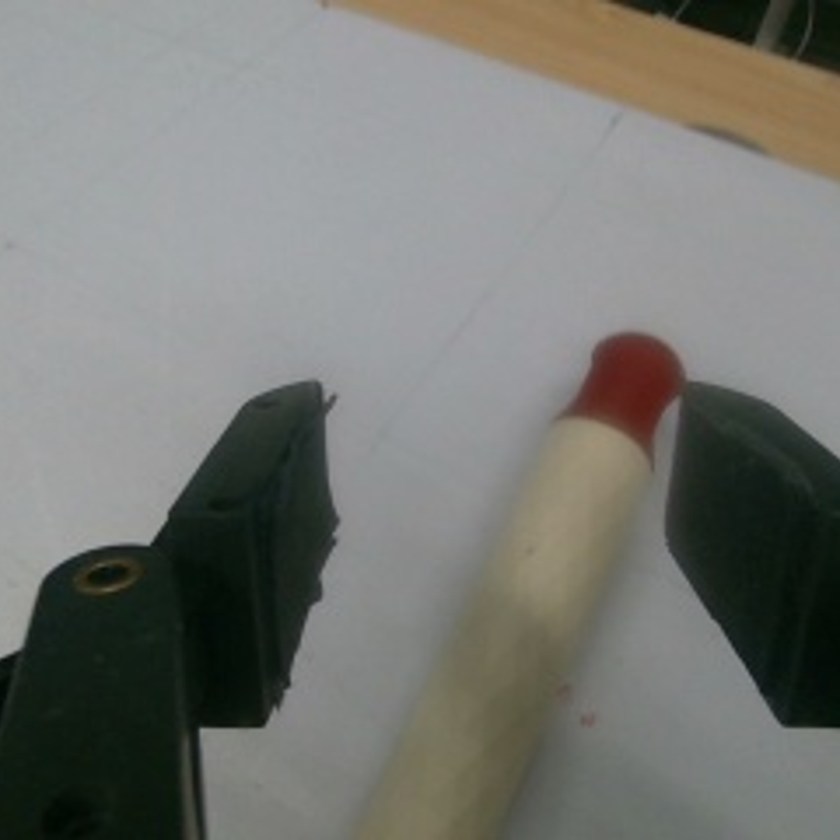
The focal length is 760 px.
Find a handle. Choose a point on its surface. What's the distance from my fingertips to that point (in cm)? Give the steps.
Where the fingertips would meet: pixel (500, 464), depth ≈ 11.2 cm
Handle: pixel (523, 593), depth ≈ 13.7 cm
Ahead = object depth - fingertip depth = 13.7 - 11.2 = 2.5 cm
Right of the fingertips ≈ 0.6 cm
Down from the fingertips ≈ 2.5 cm
Total distance = sqrt(ahead^2 + right^2 + down^2) = sqrt(2.5^2 + 0.6^2 + 2.5^2) = 3.6 cm
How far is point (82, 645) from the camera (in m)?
0.061
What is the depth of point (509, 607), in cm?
13.5
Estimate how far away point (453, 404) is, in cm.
18.3
